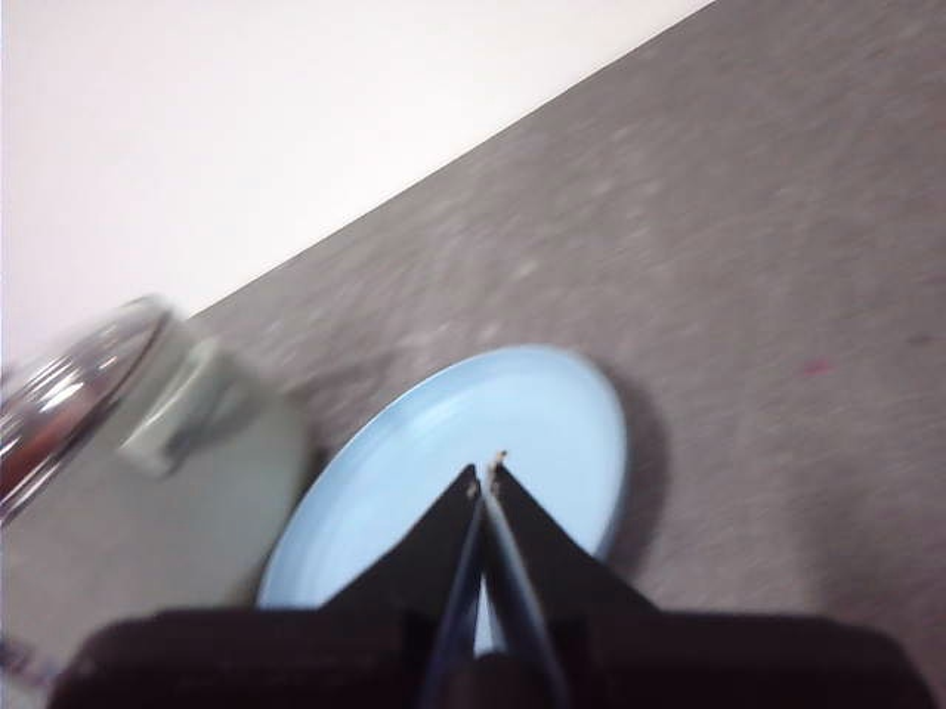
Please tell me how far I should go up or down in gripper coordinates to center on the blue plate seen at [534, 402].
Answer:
Down 7.7 cm
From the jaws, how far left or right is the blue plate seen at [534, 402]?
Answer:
Right 2.6 cm
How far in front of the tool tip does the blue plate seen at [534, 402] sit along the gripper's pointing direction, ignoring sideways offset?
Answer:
19.8 cm
